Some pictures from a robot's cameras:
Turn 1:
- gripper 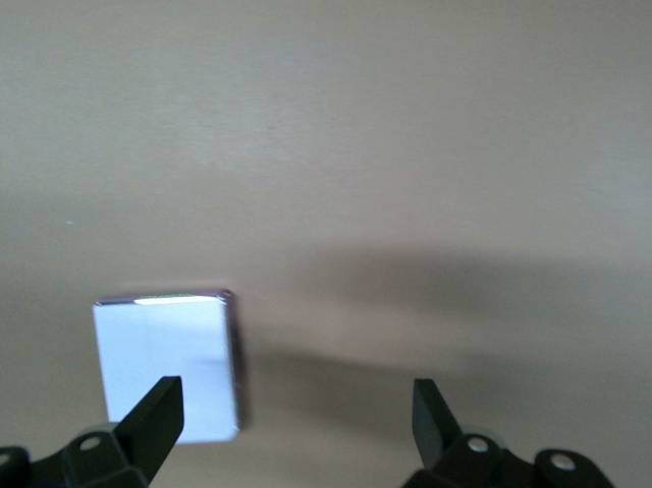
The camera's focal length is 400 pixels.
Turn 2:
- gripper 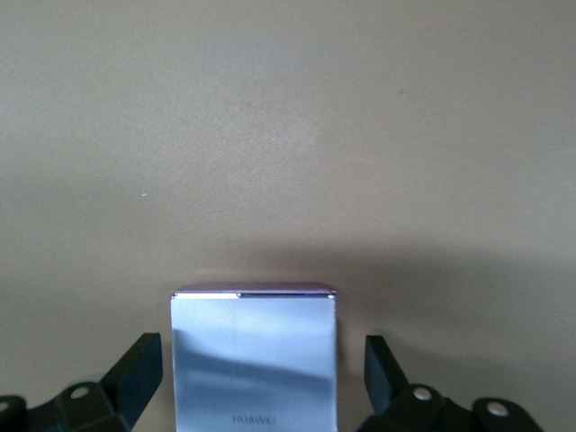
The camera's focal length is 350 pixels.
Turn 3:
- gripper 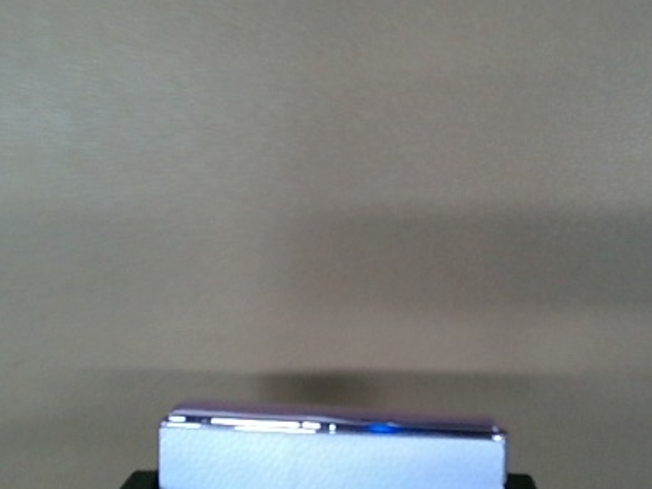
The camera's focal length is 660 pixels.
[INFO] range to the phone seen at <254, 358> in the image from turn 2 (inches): 6.1
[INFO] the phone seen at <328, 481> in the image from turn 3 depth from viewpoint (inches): 5.2
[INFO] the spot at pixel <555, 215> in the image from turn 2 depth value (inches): 6.0
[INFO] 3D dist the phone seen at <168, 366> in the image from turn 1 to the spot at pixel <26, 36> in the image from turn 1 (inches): 7.9
